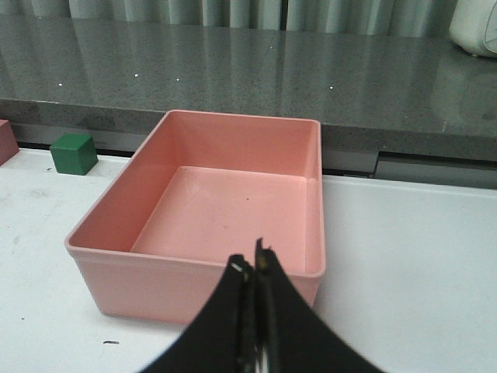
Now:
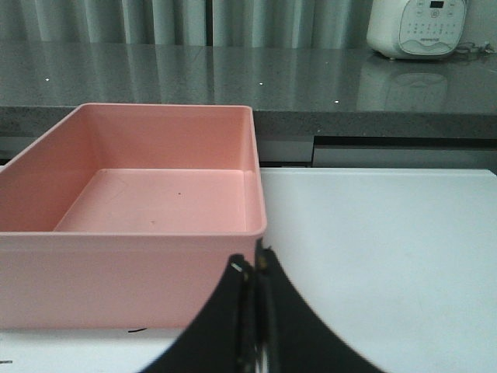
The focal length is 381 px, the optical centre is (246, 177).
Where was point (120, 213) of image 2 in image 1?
[197, 214]
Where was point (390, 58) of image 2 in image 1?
[472, 55]
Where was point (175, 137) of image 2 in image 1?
[246, 144]
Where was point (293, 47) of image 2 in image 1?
[369, 32]
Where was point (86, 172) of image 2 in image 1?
[169, 171]
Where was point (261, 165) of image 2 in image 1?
[323, 174]
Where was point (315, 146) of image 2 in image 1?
[379, 159]
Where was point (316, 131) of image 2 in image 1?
[381, 147]
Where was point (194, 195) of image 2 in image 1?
[260, 201]
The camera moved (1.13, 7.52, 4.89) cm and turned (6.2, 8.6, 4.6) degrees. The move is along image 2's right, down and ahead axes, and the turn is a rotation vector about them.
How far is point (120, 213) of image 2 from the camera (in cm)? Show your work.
In image 1: (197, 214)
Lens distortion: small
With the camera's turn undone = (197, 214) rotated by (-6.2, -8.6, -4.6) degrees = (141, 264)
Shift in y = 264 − 213 = 51 px
Pixels from centre = 264 − 177 = 87 px
Depth = (focal length × move down − pixels from centre × move ahead) ÷ shift = (381 × 7.52 − 87 × 4.89) ÷ 51 = (2865.12 − 425.43) ÷ 51 = 2439.69 ÷ 51 = 47.8 cm
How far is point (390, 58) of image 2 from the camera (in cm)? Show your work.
In image 1: (472, 55)
Lens distortion: small
With the camera's turn undone = (472, 55) rotated by (-6.2, -8.6, -4.6) degrees = (388, 92)
Shift in y = 92 − 58 = 34 px
Pixels from centre = 92 − 177 = -85 px
Depth = (focal length × move down − pixels from centre × move ahead) ÷ shift = (381 × 7.52 − (-85) × 4.89) ÷ 34 = (2865.12 − (-415.65)) ÷ 34 = 3280.77 ÷ 34 = 96.5 cm
